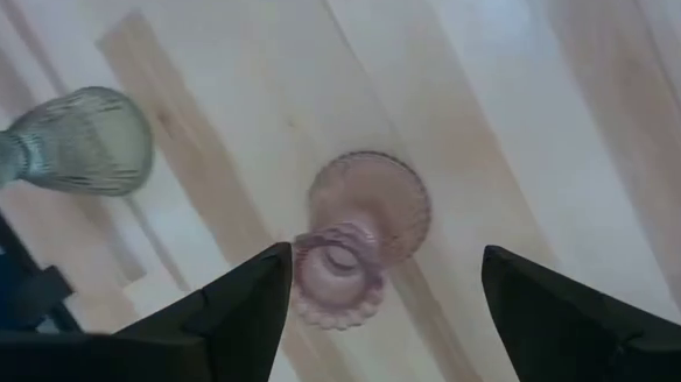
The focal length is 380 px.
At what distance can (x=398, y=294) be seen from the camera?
22.0 cm

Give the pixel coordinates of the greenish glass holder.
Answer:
(79,141)

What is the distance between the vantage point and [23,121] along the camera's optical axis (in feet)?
0.656

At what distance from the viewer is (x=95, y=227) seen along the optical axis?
0.857 feet

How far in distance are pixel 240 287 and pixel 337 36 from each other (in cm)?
15.7

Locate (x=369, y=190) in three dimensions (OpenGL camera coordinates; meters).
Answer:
(0.015, 0.000, -0.202)

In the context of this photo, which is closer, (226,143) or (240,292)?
(240,292)

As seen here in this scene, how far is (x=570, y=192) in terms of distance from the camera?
18.7 cm

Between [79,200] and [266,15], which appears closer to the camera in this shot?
[266,15]

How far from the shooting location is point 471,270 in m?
0.207

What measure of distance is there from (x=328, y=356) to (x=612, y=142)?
0.202 m

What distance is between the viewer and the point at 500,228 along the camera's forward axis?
0.199m

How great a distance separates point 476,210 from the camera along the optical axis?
7.86 inches

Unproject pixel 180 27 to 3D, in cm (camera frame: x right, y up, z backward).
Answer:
(-9.0, 9.2, -21.6)

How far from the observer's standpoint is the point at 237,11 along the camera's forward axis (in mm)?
206

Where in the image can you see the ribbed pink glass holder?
[358,246]

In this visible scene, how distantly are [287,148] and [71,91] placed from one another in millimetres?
146

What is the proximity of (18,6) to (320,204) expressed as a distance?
0.220 meters

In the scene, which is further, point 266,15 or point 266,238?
point 266,238
